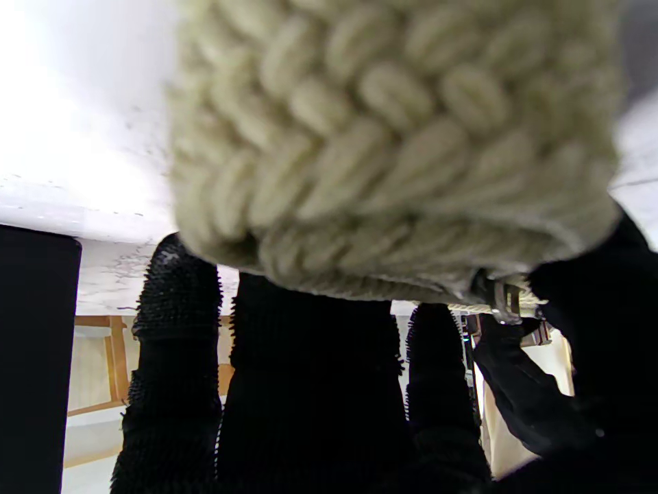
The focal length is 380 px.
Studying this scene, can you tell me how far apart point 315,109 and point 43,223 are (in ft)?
0.403

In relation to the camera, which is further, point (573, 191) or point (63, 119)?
point (63, 119)

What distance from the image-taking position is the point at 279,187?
5.3 cm

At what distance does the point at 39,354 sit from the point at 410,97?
147 millimetres

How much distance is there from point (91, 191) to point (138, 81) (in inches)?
2.13

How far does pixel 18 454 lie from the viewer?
0.394 feet

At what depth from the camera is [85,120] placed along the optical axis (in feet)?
0.239

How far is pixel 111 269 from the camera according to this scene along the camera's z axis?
0.665 ft

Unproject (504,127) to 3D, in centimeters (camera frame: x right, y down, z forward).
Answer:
(2.2, -1.5, 4.7)

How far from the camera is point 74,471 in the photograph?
1.569 ft

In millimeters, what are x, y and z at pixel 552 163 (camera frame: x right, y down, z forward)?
(30, -11, 49)

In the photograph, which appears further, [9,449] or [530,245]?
[9,449]

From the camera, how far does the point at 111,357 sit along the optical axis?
552 millimetres

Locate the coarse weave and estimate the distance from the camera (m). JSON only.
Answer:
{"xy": [395, 137], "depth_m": 0.048}

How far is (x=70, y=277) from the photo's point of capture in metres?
0.141

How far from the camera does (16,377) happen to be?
123 mm

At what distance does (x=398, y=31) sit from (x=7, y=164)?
92 mm

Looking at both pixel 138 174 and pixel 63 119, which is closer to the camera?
pixel 63 119
